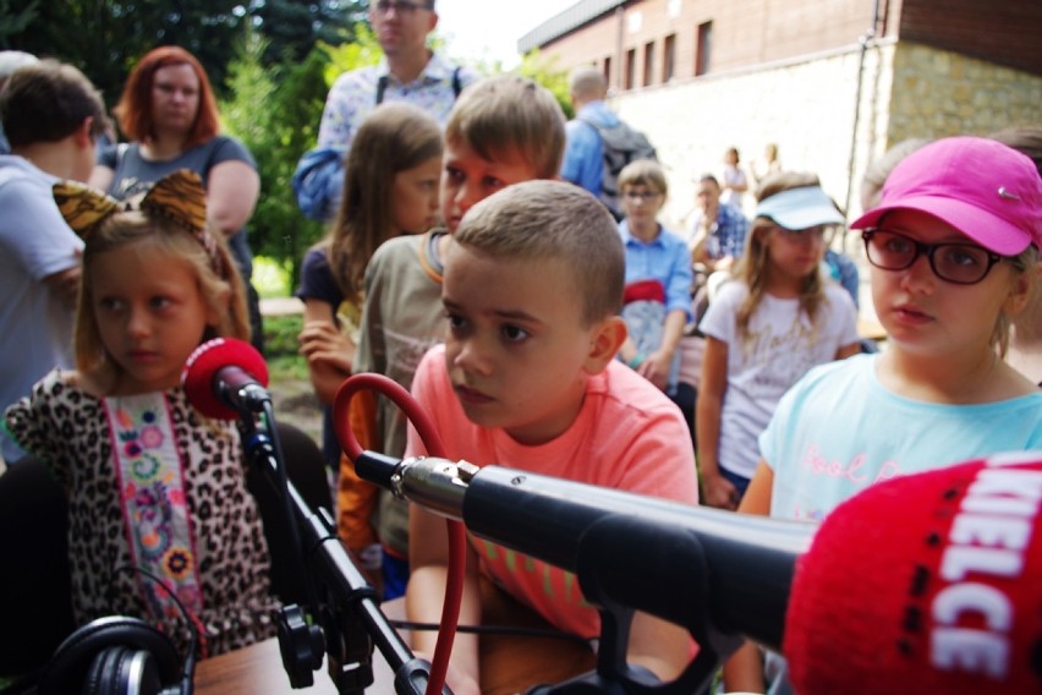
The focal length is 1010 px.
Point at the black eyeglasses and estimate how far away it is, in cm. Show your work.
Position in the image: (937, 255)
Edge pixels: (865, 245), (992, 267)
Apparent size = √((992 − 865)² + (267 − 245)²) = 129 px
Physical size ≈ 14.1 cm
Depth = focal length × physical size / apparent size = 1010 × 14.1 / 129 = 110.4 cm
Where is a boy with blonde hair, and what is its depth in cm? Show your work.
Position in the image: (411, 288)
Edge pixels: (349, 545), (510, 75)
Apparent size = √((510 − 349)² + (545 − 75)²) = 497 px
Physical size ≈ 70.5 cm
Depth = focal length × physical size / apparent size = 1010 × 70.5 / 497 = 143.3 cm
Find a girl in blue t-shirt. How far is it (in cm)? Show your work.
Position in the image: (344, 261)
Edge pixels: (344, 540), (391, 103)
Apparent size = √((391 − 344)² + (540 − 103)²) = 440 px
Physical size ≈ 73.7 cm
Depth = focal length × physical size / apparent size = 1010 × 73.7 / 440 = 169.2 cm
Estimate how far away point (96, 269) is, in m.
1.34
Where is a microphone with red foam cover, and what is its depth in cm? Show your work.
Position in the image: (225, 378)
Edge pixels: (181, 370), (267, 392)
Apparent size = √((267 − 181)² + (392 − 370)²) = 89 px
Physical size ≈ 8.3 cm
Depth = focal length × physical size / apparent size = 1010 × 8.3 / 89 = 94.2 cm
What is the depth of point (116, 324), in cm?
133.6
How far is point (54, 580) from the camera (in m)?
1.36
